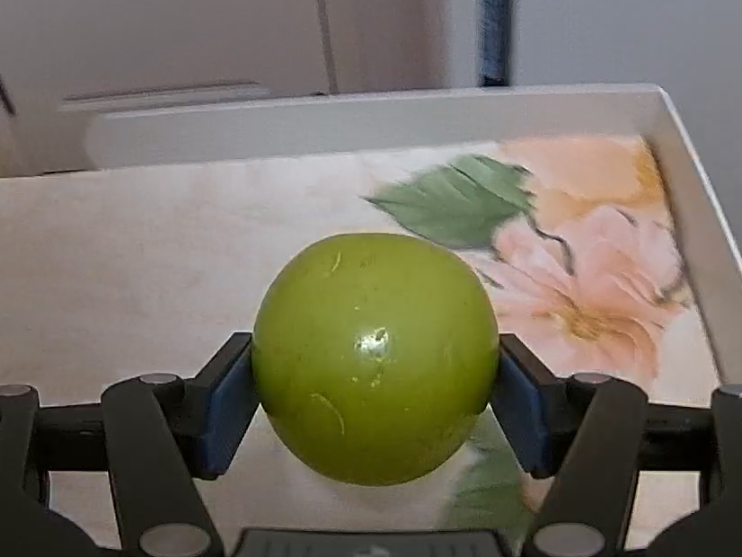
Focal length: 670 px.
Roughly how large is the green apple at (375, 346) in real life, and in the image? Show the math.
True span ≈ 4.8 cm
Opposite edges: (375, 234), (375, 484)
Apparent span = 484 - 234 = 250 px
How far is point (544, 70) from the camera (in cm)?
36.7
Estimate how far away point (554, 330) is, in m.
0.239
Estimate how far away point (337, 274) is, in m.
0.120
